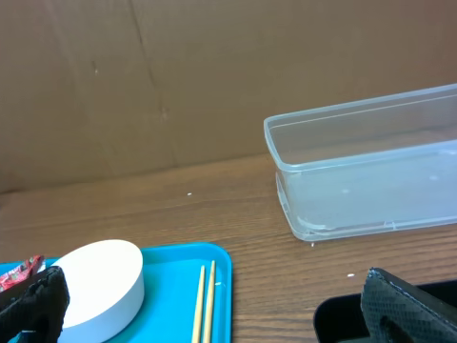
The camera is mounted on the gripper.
Q: Measure the sideways offset of the chopstick at (202, 272) from the jaws. Give it in mm.
A: left 14
Q: From the camera, how far is the chopstick at (202, 272)? Give it in mm. Digits only.
A: 355
